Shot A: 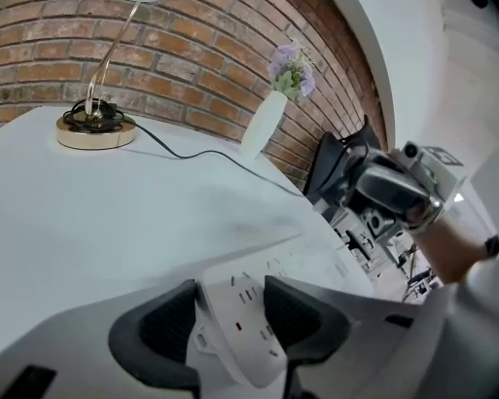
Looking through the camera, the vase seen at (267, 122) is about 396 mm away.
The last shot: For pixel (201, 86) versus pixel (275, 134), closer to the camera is pixel (201, 86).
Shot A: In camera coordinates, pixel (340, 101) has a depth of 630 mm.
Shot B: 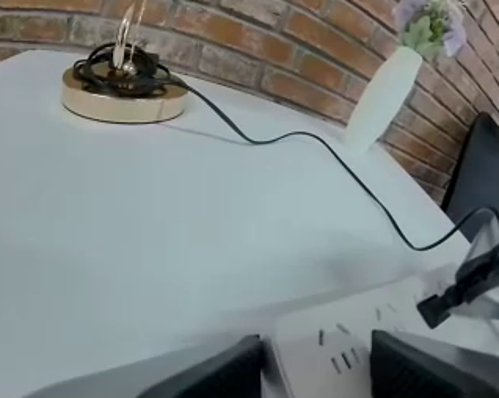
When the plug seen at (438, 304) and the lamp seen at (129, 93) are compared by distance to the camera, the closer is the plug.
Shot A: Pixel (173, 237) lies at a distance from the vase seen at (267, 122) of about 388 mm.
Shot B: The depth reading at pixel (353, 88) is 479 mm.
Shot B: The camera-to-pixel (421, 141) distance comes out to 583 mm.
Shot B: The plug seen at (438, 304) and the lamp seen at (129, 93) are 322 mm apart.
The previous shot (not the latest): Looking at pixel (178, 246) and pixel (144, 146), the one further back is pixel (144, 146).
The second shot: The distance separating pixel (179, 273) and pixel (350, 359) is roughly 103 mm.
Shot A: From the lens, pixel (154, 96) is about 313 mm away.
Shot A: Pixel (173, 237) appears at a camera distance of 132 mm.
